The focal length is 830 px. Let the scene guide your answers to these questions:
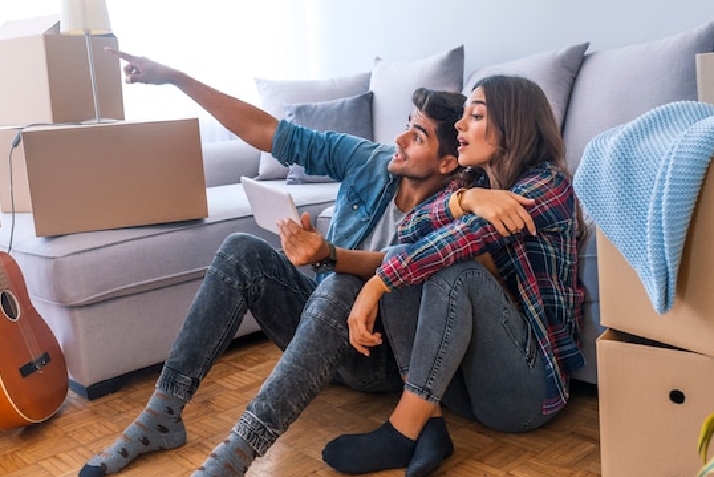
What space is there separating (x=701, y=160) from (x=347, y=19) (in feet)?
8.88

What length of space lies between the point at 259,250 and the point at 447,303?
1.42ft

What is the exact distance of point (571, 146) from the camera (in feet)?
7.40

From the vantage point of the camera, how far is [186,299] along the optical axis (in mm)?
2190

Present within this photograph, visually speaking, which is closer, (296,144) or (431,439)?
(431,439)

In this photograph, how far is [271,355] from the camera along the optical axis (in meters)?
2.29

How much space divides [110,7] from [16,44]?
102 centimetres

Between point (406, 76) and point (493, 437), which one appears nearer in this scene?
point (493, 437)

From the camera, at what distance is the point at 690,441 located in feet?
3.65

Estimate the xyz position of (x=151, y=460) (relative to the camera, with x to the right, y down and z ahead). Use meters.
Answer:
(-0.41, 0.44, 1.68)

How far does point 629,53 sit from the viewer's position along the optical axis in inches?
85.8

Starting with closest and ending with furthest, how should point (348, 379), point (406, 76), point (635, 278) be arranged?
point (635, 278) < point (348, 379) < point (406, 76)

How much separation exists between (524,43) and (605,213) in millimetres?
1860

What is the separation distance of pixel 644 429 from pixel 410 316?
1.66 ft

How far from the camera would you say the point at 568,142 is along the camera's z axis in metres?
2.26

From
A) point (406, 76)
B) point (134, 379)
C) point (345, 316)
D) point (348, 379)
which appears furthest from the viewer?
point (406, 76)

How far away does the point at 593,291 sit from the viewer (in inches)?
65.7

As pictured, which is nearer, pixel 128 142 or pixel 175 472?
pixel 175 472

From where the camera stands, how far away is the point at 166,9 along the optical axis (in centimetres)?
334

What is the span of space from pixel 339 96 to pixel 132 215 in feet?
3.52

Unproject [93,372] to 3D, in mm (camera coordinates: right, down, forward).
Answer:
(-640, 326, 2042)

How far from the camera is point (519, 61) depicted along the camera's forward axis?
2.44 metres

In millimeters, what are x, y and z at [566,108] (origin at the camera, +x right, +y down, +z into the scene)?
(580, -361, 2307)
